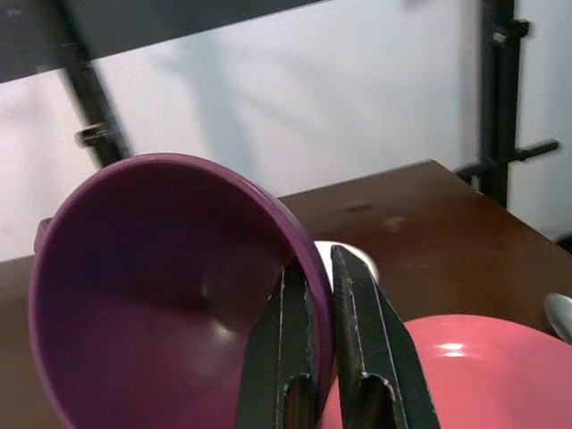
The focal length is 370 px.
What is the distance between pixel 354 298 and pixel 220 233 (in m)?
0.075

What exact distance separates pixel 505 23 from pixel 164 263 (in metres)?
0.848

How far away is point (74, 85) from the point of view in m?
0.696

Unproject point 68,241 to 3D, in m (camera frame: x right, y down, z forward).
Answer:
(-0.063, 0.008, 0.103)

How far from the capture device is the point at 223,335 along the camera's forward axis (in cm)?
14.9

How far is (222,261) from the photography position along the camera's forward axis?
0.147m

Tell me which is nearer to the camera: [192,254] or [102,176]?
[102,176]

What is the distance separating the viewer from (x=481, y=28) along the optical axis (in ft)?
2.473

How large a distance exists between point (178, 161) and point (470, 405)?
281 mm

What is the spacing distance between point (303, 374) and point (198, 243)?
88 millimetres

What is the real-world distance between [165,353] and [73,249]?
0.176 ft

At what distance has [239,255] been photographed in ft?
0.474

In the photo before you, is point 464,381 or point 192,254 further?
point 464,381

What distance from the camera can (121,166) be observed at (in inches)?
3.50

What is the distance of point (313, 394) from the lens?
66mm

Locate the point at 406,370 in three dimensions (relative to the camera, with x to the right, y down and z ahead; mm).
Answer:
(22, 29, 67)

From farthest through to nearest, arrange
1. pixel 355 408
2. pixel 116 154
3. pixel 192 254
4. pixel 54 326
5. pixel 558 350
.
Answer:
1. pixel 116 154
2. pixel 558 350
3. pixel 192 254
4. pixel 54 326
5. pixel 355 408

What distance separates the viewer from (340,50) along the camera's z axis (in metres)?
0.871

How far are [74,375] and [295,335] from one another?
76 mm

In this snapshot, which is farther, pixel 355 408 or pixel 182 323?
pixel 182 323

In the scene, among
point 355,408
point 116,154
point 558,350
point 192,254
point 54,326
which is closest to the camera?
point 355,408

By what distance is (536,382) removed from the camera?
26.0 cm

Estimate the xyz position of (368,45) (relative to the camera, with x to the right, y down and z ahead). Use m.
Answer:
(0.191, -0.401, 0.872)
